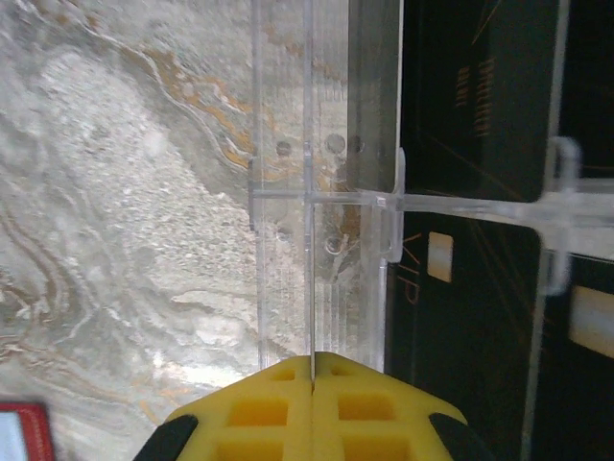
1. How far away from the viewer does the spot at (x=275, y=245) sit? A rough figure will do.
Relative to the camera, the spot at (x=275, y=245) sits at a depth of 0.17 metres.
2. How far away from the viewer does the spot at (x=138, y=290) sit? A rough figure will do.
Relative to the camera, the spot at (x=138, y=290) sits at a depth of 0.18 metres.
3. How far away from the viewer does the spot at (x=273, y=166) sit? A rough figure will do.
Relative to the camera, the spot at (x=273, y=166) sits at a depth of 0.16 metres.
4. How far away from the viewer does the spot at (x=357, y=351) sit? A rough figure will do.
Relative to the camera, the spot at (x=357, y=351) sits at a depth of 0.17 metres.
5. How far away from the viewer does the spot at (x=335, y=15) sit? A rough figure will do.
Relative to the camera, the spot at (x=335, y=15) sits at a depth of 0.15 metres.
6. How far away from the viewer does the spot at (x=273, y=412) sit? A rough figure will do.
Relative to the camera, the spot at (x=273, y=412) sits at a depth of 0.07 metres.
